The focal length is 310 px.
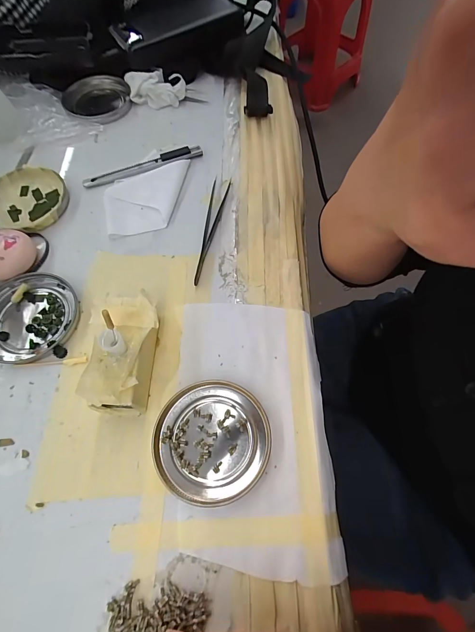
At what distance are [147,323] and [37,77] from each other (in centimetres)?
36.3

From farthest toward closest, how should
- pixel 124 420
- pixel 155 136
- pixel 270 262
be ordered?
pixel 155 136 > pixel 270 262 > pixel 124 420

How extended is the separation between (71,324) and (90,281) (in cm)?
4.2

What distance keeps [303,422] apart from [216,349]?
8.6 centimetres

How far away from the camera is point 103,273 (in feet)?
0.909

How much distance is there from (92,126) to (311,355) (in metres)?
0.349

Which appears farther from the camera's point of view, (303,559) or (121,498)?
(121,498)

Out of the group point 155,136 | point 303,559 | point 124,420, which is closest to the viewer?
point 303,559

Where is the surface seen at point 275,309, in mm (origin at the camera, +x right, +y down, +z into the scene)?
(33, -5, 258)

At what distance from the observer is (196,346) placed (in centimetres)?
24.8

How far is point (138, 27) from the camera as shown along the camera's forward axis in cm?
37.8

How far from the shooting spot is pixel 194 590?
0.595 ft

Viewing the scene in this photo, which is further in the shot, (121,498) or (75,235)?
(75,235)

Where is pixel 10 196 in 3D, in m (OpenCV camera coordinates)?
(-0.229, -0.120, 0.318)

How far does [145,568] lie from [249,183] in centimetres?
32.2

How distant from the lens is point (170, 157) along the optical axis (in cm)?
32.6

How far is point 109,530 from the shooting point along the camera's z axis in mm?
198

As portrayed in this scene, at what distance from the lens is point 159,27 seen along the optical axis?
37.0 centimetres

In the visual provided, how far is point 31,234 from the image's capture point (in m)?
0.291

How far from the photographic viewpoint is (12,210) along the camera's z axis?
311 mm

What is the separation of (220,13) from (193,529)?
0.528 metres

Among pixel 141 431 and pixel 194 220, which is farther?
pixel 194 220

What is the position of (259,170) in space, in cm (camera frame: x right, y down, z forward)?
(2.2, -14.9, 31.5)
